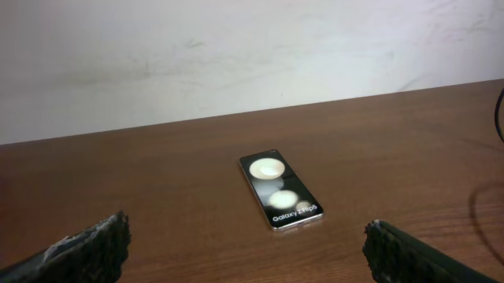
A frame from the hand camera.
How much left-right adjustment before the fingers are lined up with the phone at pixel 291,207? No need to be exact. Say it as you would aloud.
right five centimetres
Along the approach vector, what's the offset from the TCP to the phone at pixel 291,207? No need to be exact. Say it as you would aloud.
nineteen centimetres
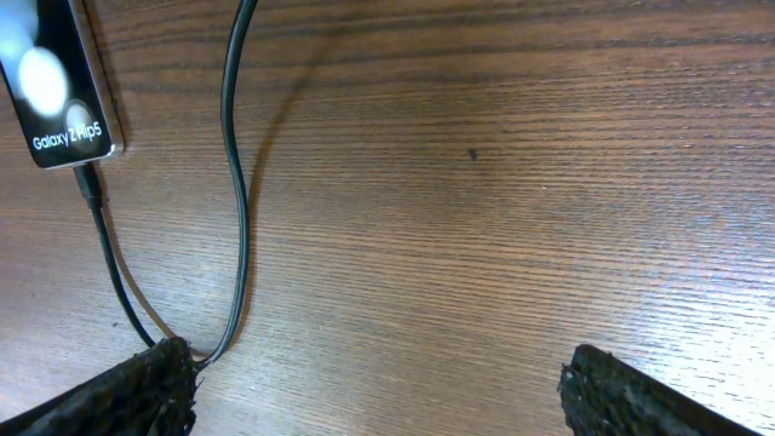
How much left-right adjustment before the fingers are lined up with the phone at pixel 50,59? No need to be exact. Say it as you would aloud.
left seventeen centimetres
Along the approach vector, what's the offset from the TCP to the phone at pixel 50,59? No need to be exact. Say it as you would aloud.
fifteen centimetres
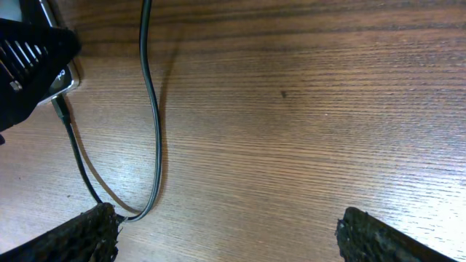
How much left-right adjustment before the fingers are lined up with the phone at pixel 26,11? No need to be exact. Say it as you would aloud.
left seventeen centimetres
Along the approach vector, what's the offset from the TCP to the phone at pixel 26,11? No need to be exact. Say it as you would aloud.
fifteen centimetres
